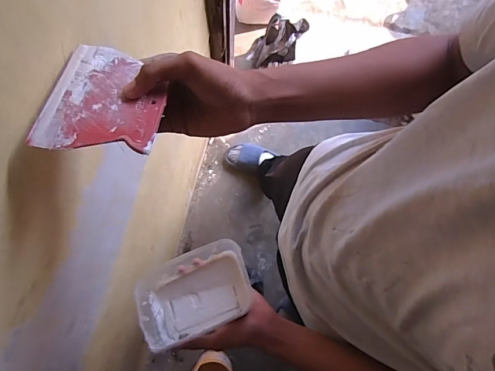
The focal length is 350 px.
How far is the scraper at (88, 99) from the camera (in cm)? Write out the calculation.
Edge pixels: (44, 103), (166, 103)
True size ≈ 10.9 cm
Size in the image = 166 - 44 = 122 px
Distance from the camera = focal length · true size / size in the image = 350 · 10.9 / 122 = 31.3 cm
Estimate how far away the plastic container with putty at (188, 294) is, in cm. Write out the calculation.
Edge pixels: (138, 320), (247, 273)
True size ≈ 17.9 cm
Size in the image = √((247 - 138)² + (320 - 273)²) = 119 px
Distance from the camera = focal length · true size / size in the image = 350 · 17.9 / 119 = 52.6 cm
